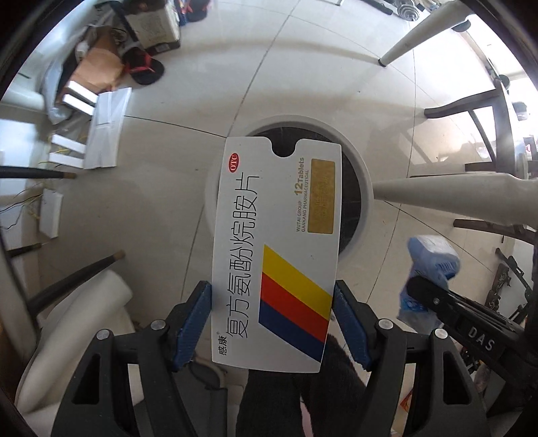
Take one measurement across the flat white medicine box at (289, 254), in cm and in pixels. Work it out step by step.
True span ≈ 6.8 cm
Opposite edges: (213, 249), (337, 258)
Span in the image = √((337 − 213)² + (258 − 249)²) = 124 px
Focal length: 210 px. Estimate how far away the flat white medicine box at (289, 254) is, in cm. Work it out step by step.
Distance from the camera = focal length × true span / span in the image = 210 × 6.8 / 124 = 11.5 cm
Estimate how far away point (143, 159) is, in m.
0.466
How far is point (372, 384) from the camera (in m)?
0.045
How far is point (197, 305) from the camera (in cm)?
8.9
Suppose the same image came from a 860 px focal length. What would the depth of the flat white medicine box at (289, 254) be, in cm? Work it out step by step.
Distance from the camera = focal length × true span / span in the image = 860 × 6.8 / 124 = 47.2 cm
